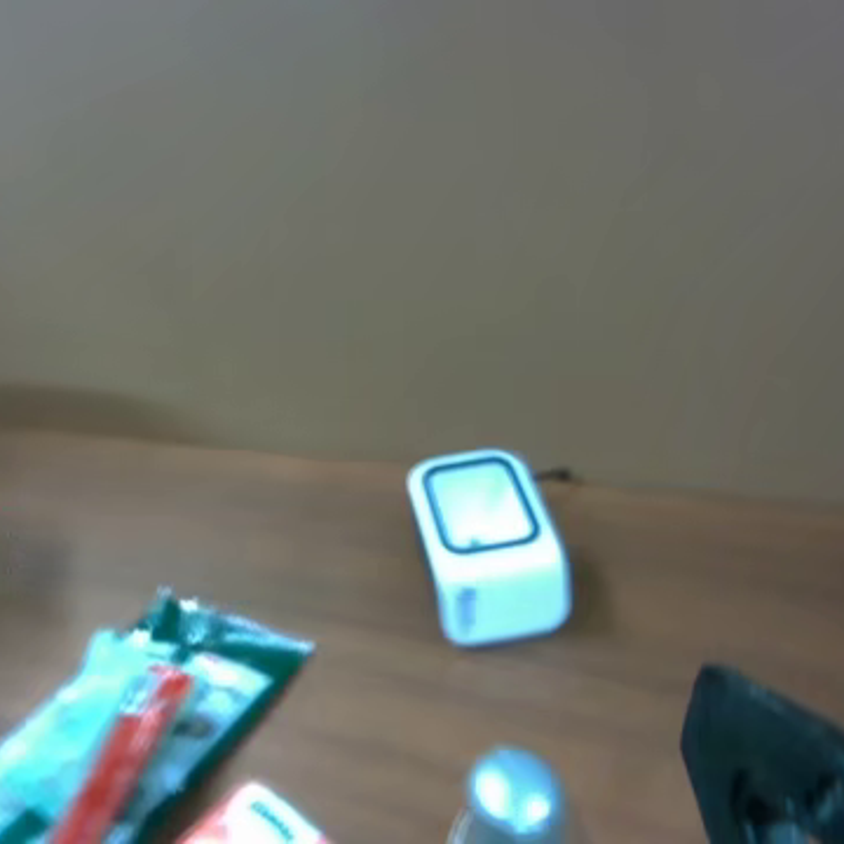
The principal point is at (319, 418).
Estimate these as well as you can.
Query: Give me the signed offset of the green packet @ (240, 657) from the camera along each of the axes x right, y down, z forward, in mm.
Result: (-55, 169, 542)
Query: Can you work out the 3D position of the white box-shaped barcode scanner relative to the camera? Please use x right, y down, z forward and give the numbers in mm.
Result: (123, 92, 525)
